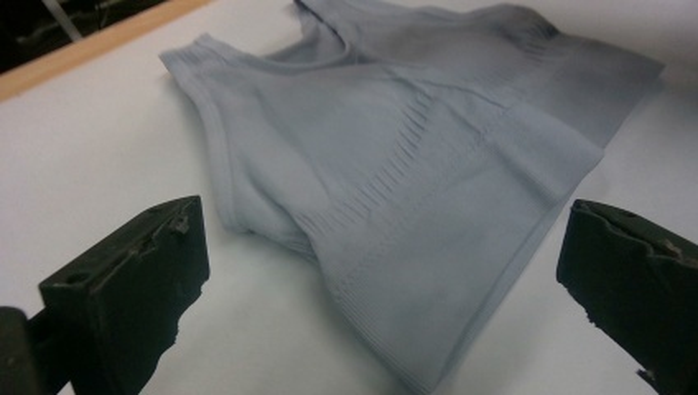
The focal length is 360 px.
> Work out whether the point at <316, 91> or the point at <290, 224> is the more distant one.
point at <316, 91>
> camera to the point at <623, 265> distance pls
Use m. Roughly is fine.
0.07
> Out of the point at <405, 254> and the point at <593, 171>, which is closer in?
point at <405, 254>
> Depth estimate for the point at <346, 234>, please. Use m. Roughly is fine.
0.18
> Work out how far the point at <282, 376> is from the camera's viewpoint. Use m. Roughly is fine.
0.17
> What's the length of the vector from the point at <623, 265> to the point at <593, 171>, in m? Roughly is fine.
0.18
